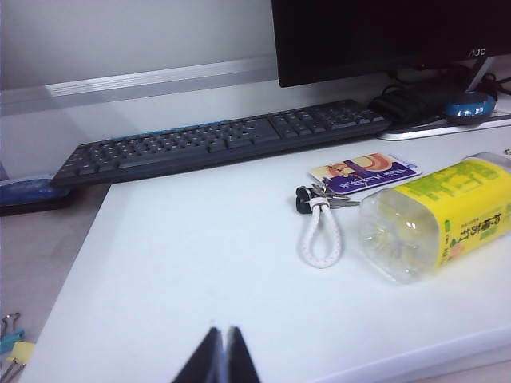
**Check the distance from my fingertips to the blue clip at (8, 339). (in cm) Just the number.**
27.2

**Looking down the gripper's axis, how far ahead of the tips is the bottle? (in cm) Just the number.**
12.9

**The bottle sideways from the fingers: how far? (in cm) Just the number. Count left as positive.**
-10.8

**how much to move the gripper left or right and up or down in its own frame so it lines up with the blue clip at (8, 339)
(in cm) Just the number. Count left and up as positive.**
18.7, -15.5

